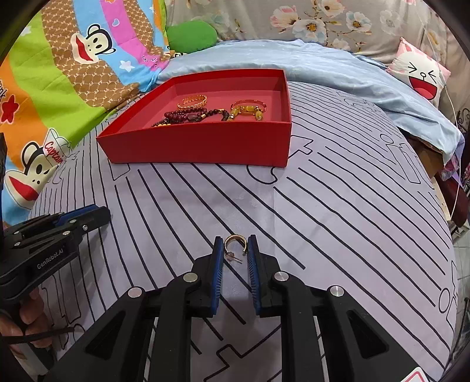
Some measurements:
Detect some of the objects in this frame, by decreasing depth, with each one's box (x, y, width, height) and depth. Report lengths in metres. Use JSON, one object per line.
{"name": "gold bracelet", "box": [177, 95, 30, 15], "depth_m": 0.310}
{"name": "dark red bead bracelet", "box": [152, 107, 77, 20], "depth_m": 0.254}
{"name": "red box", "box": [97, 69, 195, 98], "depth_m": 0.172}

